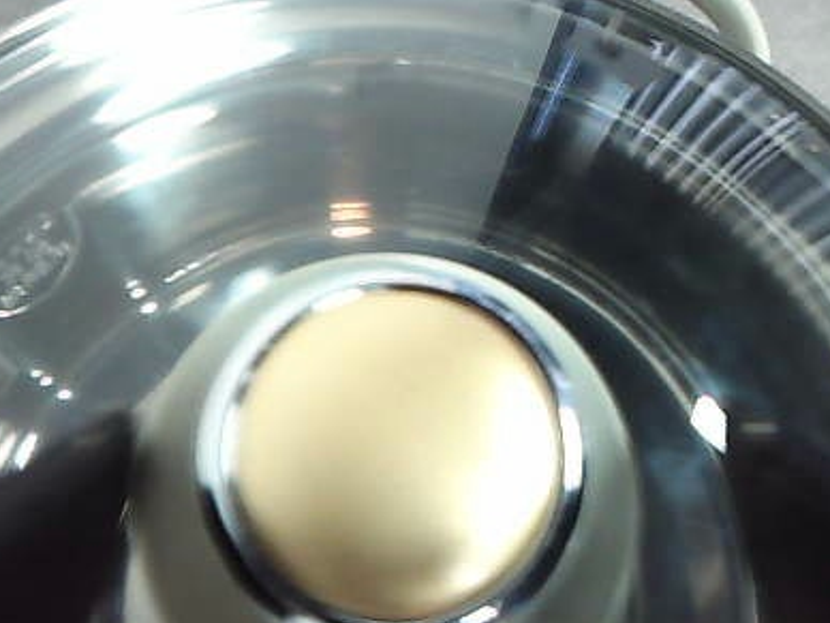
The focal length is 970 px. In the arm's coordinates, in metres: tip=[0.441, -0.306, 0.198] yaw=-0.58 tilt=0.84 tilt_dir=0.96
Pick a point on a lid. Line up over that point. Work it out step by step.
Lid: at (640, 275)
Spot straight below the gripper: (426, 435)
Error right in the picture ≈ 0.049 m
Error up in the picture ≈ 0.055 m
Picture right, in the arm's axes = (cos(yaw), sin(yaw)) = (cos(-0.58), sin(-0.58)) = (0.836, -0.548)
Picture up, in the arm's axes = (-sin(yaw), cos(yaw)) = (0.548, 0.836)
Move = error right × picture right + error up × picture up = 0.049 × (0.836, -0.548) + 0.055 × (0.548, 0.836) = (0.071, 0.019) m
New position = tip + move = (0.441, -0.306) + (0.071, 0.019) = (0.512, -0.287) m
Length of the move = √(0.071² + 0.019²) = 0.073 m
Lined up to begin with (within 0.02 m)? 0.073 ≥ 0.02, so no
